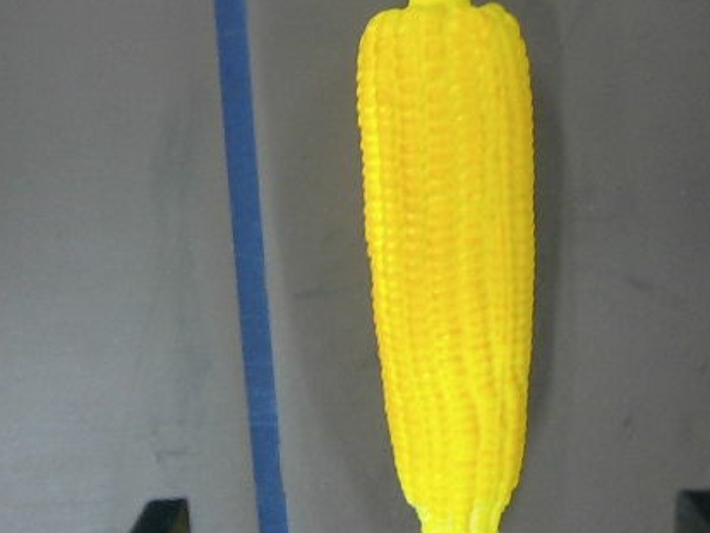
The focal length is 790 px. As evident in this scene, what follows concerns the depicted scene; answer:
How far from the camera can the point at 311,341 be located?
26.8cm

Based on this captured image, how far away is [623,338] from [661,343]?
0.013 metres

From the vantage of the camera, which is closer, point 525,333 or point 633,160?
point 525,333

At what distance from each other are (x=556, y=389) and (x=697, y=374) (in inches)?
1.90

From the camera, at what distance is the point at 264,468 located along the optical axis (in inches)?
10.84

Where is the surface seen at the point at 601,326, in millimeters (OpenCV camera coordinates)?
(83, 20, 267)

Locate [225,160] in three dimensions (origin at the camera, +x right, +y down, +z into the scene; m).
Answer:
(-0.042, -0.035, 0.257)

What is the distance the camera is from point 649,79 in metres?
0.252

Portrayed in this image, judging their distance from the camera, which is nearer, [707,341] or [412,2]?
[412,2]

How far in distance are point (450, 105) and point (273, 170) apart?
0.069 m

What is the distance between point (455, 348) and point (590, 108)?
9.4 centimetres

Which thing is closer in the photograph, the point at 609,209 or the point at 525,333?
the point at 525,333

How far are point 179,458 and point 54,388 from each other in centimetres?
4.8

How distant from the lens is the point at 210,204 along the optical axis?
26.0 centimetres

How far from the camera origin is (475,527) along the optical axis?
9.52 inches

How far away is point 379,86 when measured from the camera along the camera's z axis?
218 mm

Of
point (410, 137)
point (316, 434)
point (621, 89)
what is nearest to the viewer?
point (410, 137)

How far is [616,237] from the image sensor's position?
26.2 cm

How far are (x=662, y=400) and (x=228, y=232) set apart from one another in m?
0.158

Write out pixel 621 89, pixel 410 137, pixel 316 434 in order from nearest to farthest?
1. pixel 410 137
2. pixel 621 89
3. pixel 316 434

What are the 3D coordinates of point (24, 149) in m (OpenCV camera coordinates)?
(-0.106, -0.038, 0.257)

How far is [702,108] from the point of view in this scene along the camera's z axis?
0.254 m

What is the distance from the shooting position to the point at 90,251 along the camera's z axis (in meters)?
0.262
